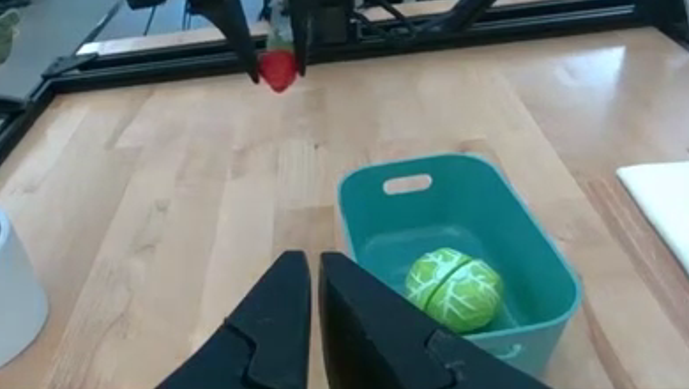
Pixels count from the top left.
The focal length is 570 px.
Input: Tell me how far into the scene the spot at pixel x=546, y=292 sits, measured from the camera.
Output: Around 32.7 centimeters.
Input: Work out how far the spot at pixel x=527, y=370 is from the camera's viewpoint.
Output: 30.4 centimeters.
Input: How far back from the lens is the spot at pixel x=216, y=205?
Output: Looks like 47.5 centimeters.
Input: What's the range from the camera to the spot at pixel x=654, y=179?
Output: The camera is 45.2 centimeters from the spot at pixel x=654, y=179.
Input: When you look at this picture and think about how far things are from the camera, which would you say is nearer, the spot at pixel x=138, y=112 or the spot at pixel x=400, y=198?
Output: It looks like the spot at pixel x=400, y=198 is nearer.
